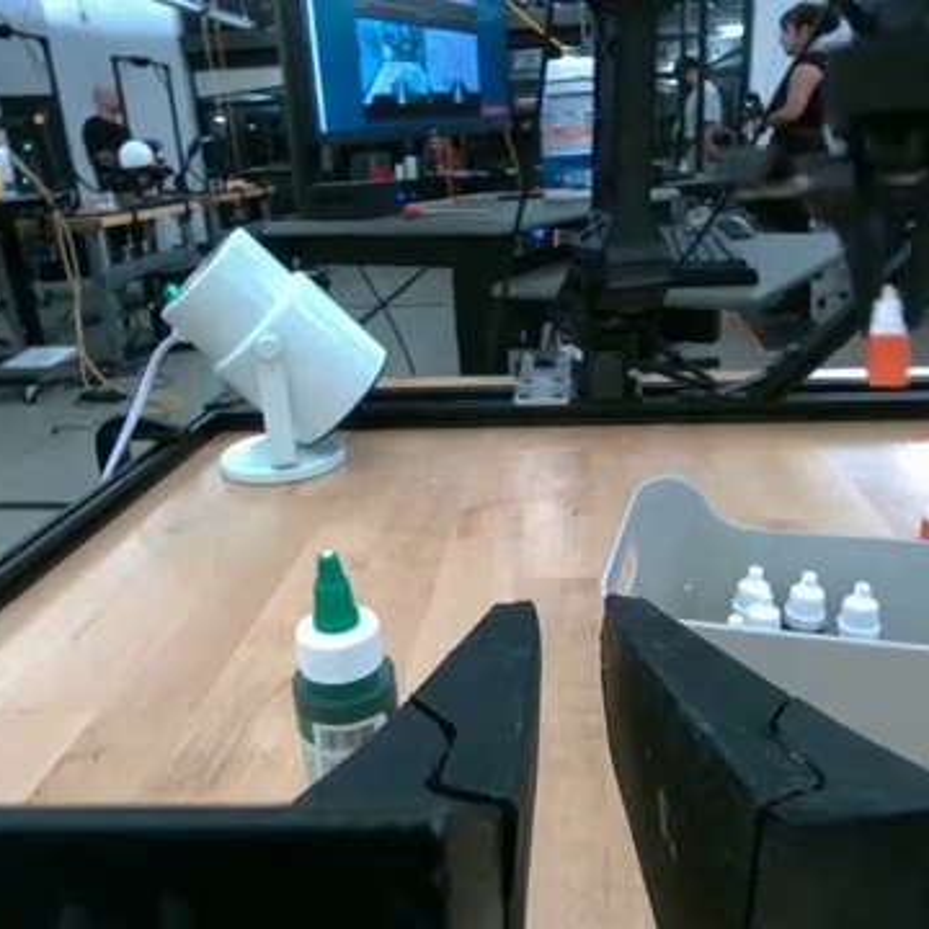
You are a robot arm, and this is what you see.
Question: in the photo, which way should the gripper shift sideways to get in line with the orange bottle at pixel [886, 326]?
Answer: right

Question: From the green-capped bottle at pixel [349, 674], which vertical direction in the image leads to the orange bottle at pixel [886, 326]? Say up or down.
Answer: up

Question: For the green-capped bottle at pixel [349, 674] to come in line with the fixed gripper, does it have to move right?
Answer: yes

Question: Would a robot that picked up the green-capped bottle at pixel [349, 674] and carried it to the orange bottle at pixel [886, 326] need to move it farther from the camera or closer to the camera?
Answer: farther

